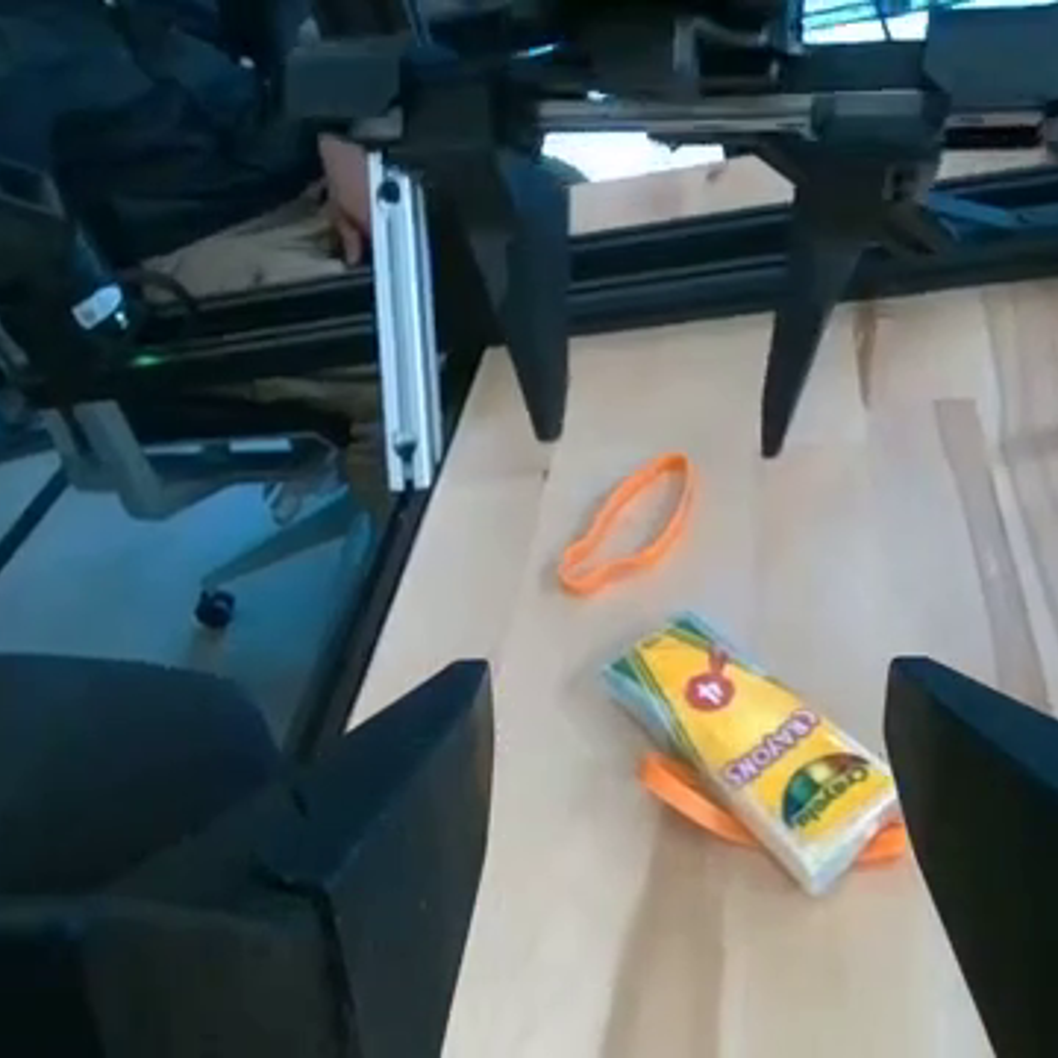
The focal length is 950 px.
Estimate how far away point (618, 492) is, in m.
0.385
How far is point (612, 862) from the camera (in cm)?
27.2
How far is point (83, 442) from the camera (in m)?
1.232
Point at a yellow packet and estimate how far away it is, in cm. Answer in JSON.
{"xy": [792, 774], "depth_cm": 26.2}
